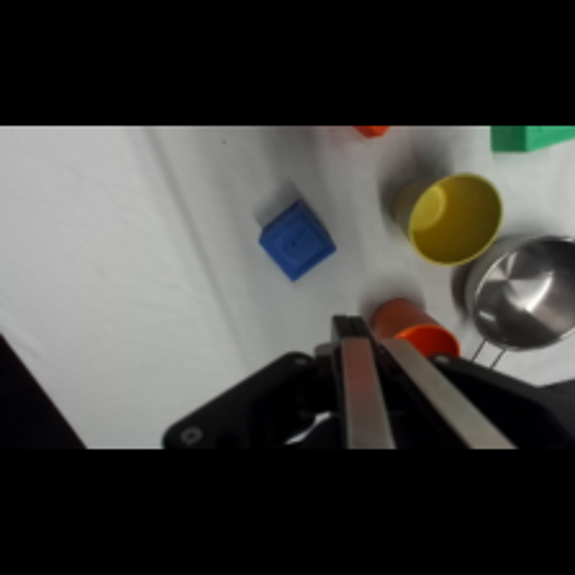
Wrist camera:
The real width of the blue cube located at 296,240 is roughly 2.2 inches.
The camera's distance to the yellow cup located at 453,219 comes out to 12.8 inches.
